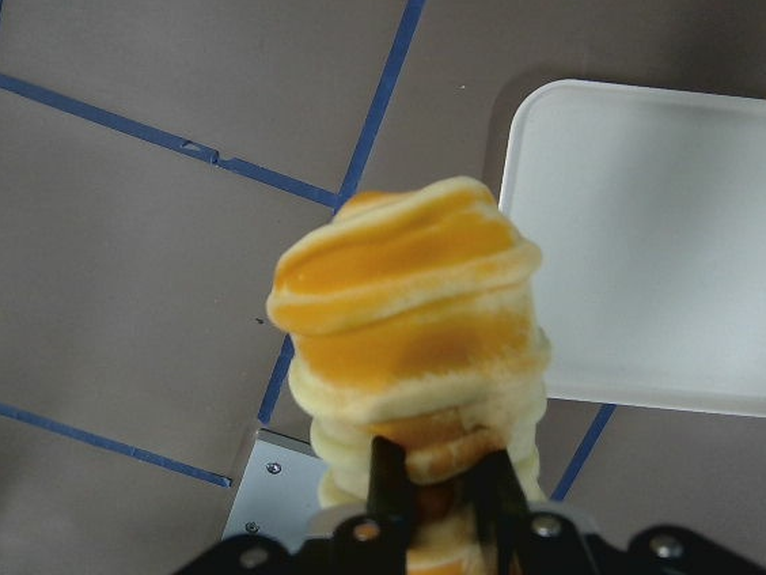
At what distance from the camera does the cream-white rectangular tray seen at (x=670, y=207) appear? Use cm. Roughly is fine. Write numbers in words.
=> forty-two centimetres
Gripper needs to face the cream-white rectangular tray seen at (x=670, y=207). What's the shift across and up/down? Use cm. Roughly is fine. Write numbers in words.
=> seventeen centimetres right / six centimetres up
